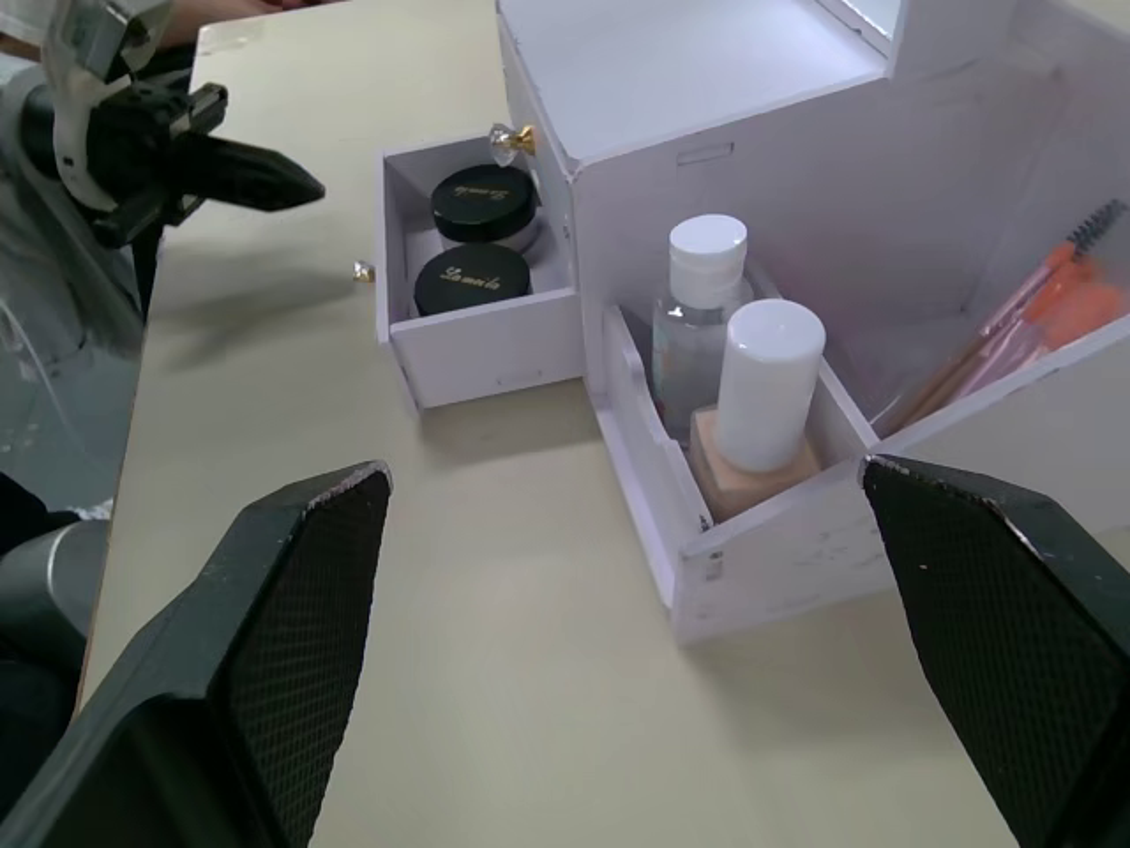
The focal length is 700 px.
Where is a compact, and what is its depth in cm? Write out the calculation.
Position in the image: (472, 274)
Edge pixels: (416, 286), (527, 264)
Apparent size = √((527 - 416)² + (286 - 264)²) = 113 px
Physical size ≈ 5.3 cm
Depth = focal length × physical size / apparent size = 700 × 5.3 / 113 = 32.8 cm
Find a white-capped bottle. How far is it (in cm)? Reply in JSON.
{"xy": [708, 290], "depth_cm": 22.7}
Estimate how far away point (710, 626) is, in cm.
24.4
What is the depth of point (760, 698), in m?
0.239
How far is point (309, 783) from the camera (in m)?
0.071
